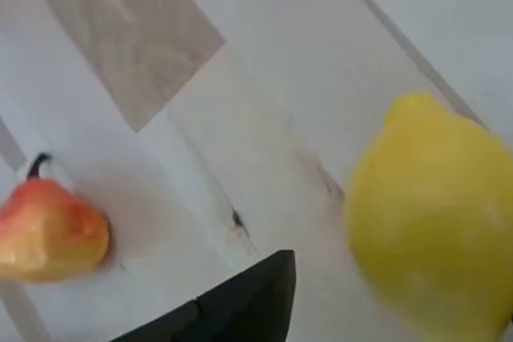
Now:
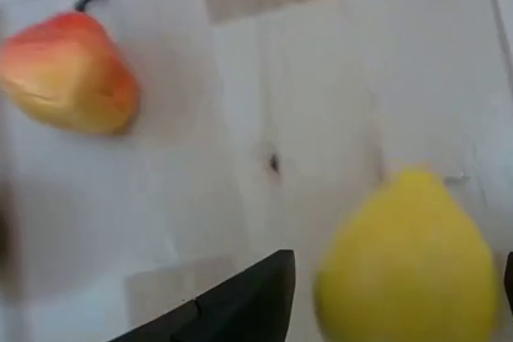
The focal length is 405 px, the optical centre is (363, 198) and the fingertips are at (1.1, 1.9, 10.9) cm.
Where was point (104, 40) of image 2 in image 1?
[59, 191]
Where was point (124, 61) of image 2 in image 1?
[83, 200]
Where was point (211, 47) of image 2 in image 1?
[144, 151]
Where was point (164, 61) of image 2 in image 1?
[115, 182]
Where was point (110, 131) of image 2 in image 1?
[98, 264]
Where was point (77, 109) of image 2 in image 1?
[55, 258]
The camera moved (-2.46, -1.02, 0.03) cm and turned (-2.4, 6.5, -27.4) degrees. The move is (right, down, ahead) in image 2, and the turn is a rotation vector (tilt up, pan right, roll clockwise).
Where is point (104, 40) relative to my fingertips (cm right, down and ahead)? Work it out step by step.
Match in image 1: (59, 191)
Lens distortion: small
With the camera's turn undone = (59, 191) rotated by (2.4, -6.5, 27.4) degrees = (26, 8)
Parallax in x = 26 - 104 = -78 px
Pixels from centre = 26 - 363 = -337 px
Depth = (focal length * move right - pixels from centre * move ahead) / parallax = (405 * (-2.46) - (-337) * 0.03) / (-78) = (-996.3 - (-10.11)) / (-78) = -986.19 / (-78) = 12.6 cm
Right of the camera ~ -8.2 cm
Down from the camera ~ -5.0 cm
From the fingertips = (right, down, depth) - fingertips = (-8.2, -5.0, 12.6) - (1.1, 1.9, 10.9) = (-9.3, -6.9, 1.7) cm
Between the fingers? no
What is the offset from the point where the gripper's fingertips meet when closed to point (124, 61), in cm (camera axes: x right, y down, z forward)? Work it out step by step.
Match in image 1: (83, 200)
Lens distortion: small
With the camera's turn undone = (83, 200) rotated by (2.4, -6.5, 27.4) degrees = (47, 30)
Parallax in x = 47 - 124 = -77 px
Pixels from centre = 47 - 363 = -316 px
Depth = (focal length * move right - pixels from centre * move ahead) / parallax = (405 * (-2.46) - (-316) * 0.03) / (-77) = (-996.3 - (-9.48)) / (-77) = -986.82 / (-77) = 12.8 cm
Right of the camera = (x - centre x) * depth / focal length = (124 - 363) * 12.8 / 405 = -7.6 cm
Down from the camera = (y - centre y) * depth / focal length = (61 - 198) * 12.8 / 405 = -4.3 cm
From the fingertips = (right, down, depth) - fingertips = (-7.6, -4.3, 12.8) - (1.1, 1.9, 10.9) = (-8.7, -6.2, 1.9) cm
Between the fingers? no
